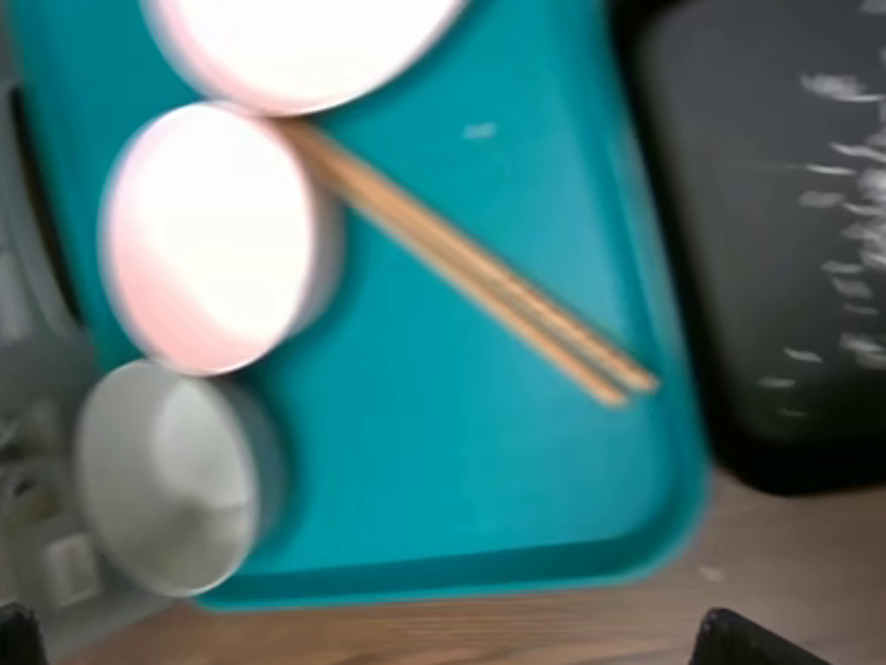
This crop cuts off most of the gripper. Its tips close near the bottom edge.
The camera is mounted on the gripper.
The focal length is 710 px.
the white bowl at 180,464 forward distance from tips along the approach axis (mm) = 277
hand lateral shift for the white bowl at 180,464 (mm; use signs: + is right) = -107
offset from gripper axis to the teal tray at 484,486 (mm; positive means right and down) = (+53, +102)
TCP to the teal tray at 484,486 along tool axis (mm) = 199
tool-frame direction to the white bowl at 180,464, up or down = down
